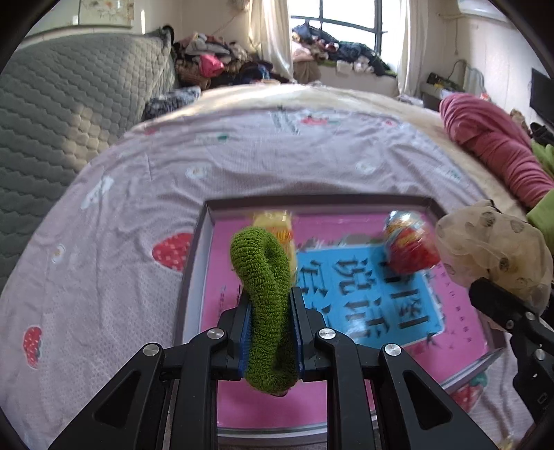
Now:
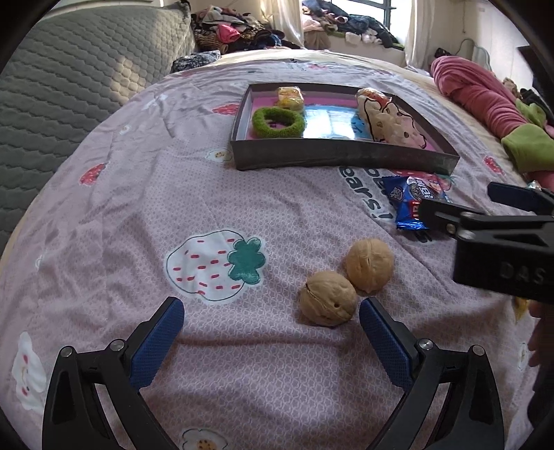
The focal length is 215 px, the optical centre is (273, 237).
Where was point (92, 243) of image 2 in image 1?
out of view
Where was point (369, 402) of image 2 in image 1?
out of view
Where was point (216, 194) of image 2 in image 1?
out of view
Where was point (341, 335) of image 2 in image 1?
out of view
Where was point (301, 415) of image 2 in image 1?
out of view
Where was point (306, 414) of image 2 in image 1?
out of view
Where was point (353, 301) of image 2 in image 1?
out of view
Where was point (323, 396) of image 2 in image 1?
out of view
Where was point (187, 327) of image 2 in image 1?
out of view
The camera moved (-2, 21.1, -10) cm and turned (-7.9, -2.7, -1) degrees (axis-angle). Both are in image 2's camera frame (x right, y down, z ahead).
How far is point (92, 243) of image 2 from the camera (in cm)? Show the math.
Same point in image 1: out of view, so can't triangulate
Depth by eye ≈ 15.8 cm
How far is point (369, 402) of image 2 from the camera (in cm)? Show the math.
Same point in image 1: out of view, so can't triangulate
Depth by eye ≈ 8.4 cm
